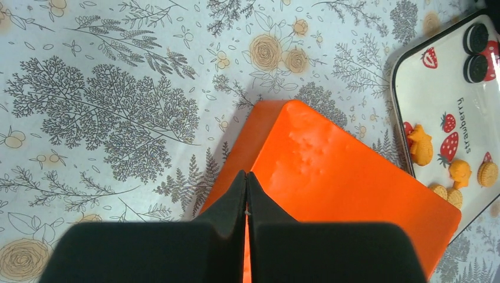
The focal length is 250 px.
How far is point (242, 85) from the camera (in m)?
0.277
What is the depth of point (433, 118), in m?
0.409
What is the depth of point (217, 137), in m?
0.274
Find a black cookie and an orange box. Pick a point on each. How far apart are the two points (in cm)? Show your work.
Black cookie: at (476, 62), depth: about 42.2 cm
Orange box: at (325, 177), depth: about 25.0 cm
Difference in the image plane: about 35.0 cm
Depth difference = 42.2 - 25.0 = 17.2 cm
Total distance = sqrt(difference in the image plane^2 + depth difference^2) = sqrt(35.0^2 + 17.2^2) = 39.0 cm
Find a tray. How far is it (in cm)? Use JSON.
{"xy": [433, 92], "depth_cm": 40.1}
